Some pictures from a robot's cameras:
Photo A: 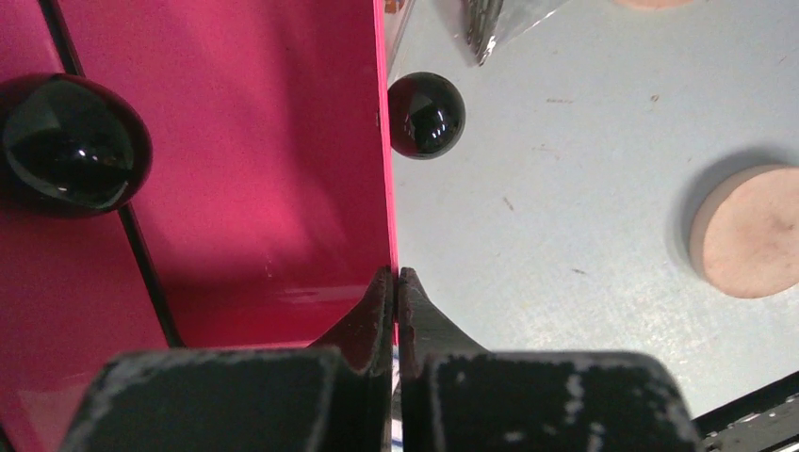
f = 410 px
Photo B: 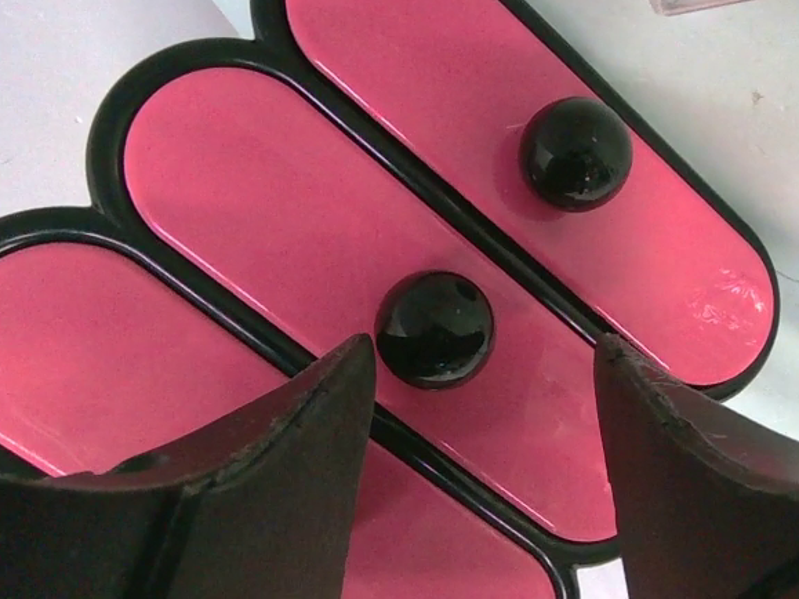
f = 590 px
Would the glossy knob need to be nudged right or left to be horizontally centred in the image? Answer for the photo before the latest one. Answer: Right
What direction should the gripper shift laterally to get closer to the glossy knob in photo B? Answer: Right
